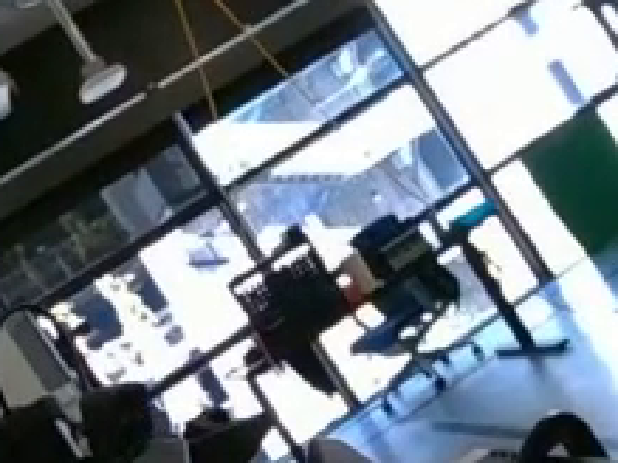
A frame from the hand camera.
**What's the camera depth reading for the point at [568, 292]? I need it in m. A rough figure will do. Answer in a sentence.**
The point at [568, 292] has a depth from the camera of 4.2 m.

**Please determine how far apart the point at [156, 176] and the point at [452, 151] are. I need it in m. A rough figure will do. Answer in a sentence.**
The vector from the point at [156, 176] to the point at [452, 151] has a length of 1.3 m.

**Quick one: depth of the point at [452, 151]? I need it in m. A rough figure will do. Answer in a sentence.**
Looking through the camera, the point at [452, 151] is about 4.4 m away.

